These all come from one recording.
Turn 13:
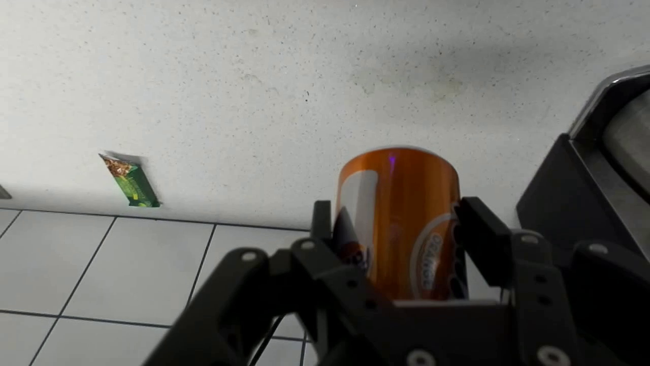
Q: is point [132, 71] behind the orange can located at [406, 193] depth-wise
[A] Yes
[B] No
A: A
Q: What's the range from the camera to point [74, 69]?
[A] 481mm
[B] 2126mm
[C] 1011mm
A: A
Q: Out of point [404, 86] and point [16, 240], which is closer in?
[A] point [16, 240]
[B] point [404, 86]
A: B
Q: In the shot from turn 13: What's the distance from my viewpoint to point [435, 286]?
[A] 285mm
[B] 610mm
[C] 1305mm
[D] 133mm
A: D
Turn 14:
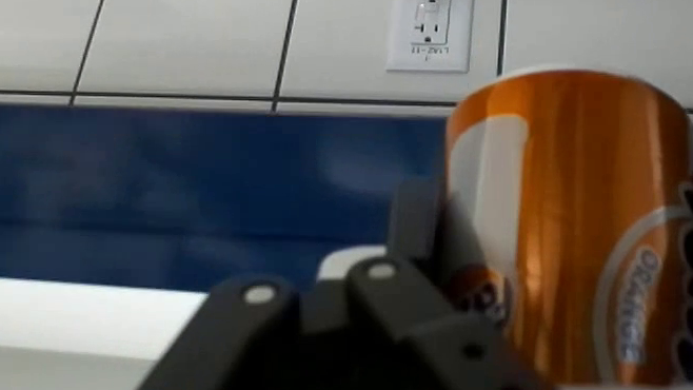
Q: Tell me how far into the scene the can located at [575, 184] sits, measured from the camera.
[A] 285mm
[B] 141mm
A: B
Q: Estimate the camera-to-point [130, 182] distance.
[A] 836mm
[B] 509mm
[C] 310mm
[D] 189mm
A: C
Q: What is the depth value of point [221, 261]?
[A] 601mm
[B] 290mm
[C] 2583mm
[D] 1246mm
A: B
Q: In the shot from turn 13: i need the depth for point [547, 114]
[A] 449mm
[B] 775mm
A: A
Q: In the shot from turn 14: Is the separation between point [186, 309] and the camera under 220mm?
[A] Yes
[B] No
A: B
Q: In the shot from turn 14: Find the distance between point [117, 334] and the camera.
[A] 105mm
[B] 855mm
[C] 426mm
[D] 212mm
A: C
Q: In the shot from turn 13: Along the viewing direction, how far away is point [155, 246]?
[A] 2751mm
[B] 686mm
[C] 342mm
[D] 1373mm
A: B
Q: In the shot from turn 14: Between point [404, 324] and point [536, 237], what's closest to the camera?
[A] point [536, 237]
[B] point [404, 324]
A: B
